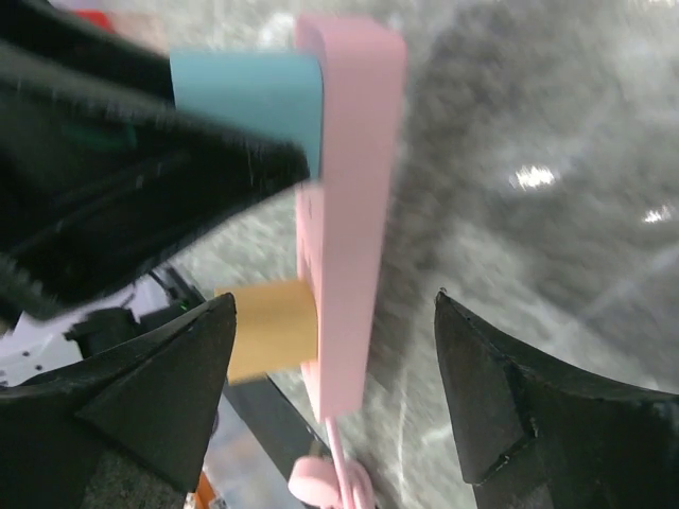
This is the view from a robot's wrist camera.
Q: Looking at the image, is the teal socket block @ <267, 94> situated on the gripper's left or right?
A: left
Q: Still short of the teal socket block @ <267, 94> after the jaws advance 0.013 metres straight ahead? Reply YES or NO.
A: YES
